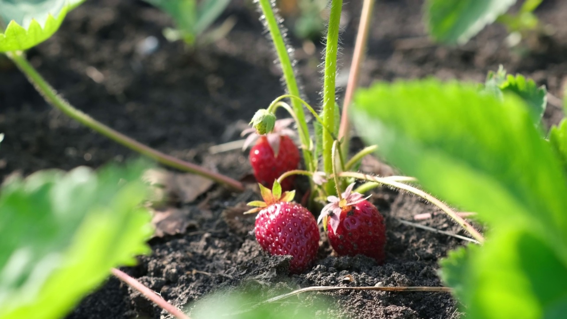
Prompt: Looking at this photo, what's the depth of the ripe red strawberry @ (x=285, y=227) in centimetres? Leave out the unit.
Response: 30.3

Prompt: The ripe red strawberry @ (x=285, y=227) to point (x=285, y=212), how far in centimetres? Leave out the unit.
Response: 0.7

Prompt: Please report the distance between the lens and the strawberry calyx @ (x=269, y=134). (in centimetres) Leave out the unit.
Response: 34.3

Prompt: Along the viewing direction, how far away is the dry grass blade @ (x=369, y=287) in centimetres? Leave out the unit.
Response: 29.1

